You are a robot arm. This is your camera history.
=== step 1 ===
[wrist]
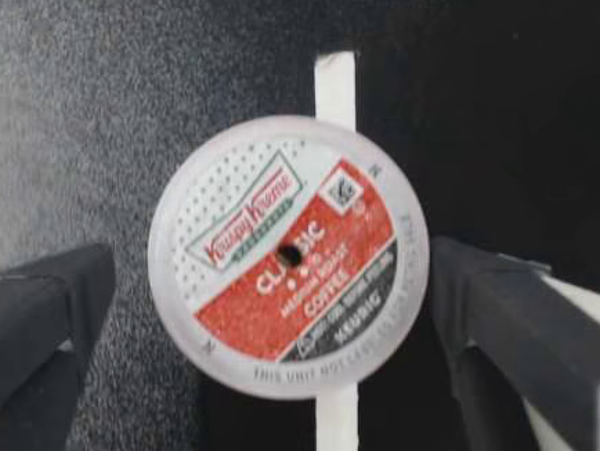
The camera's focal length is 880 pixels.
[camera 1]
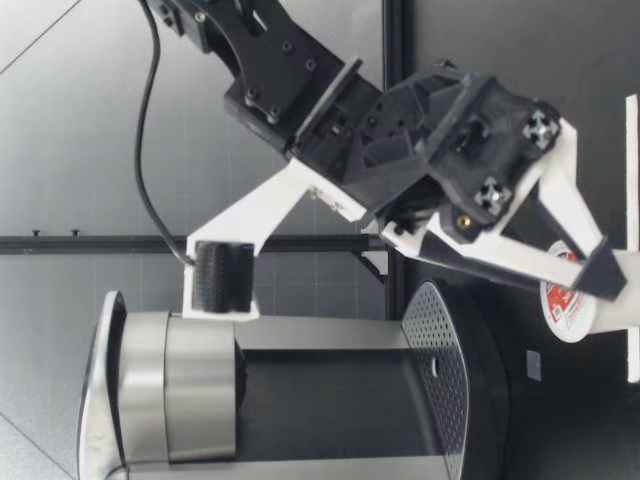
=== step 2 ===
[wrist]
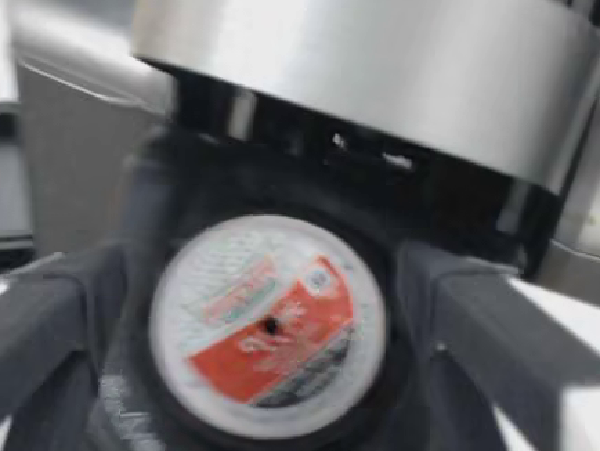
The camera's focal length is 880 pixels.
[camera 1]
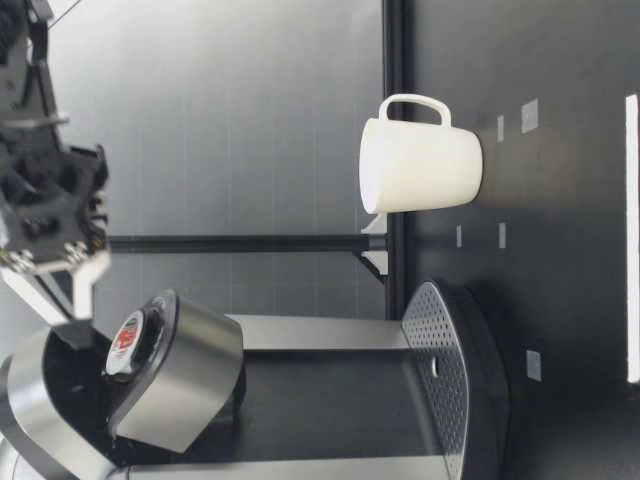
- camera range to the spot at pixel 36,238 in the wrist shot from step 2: 316 mm
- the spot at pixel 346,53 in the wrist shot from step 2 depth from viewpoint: 158 mm
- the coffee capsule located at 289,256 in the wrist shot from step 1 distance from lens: 155 mm
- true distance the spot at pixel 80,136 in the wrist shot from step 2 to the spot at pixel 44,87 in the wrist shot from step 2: 18 mm
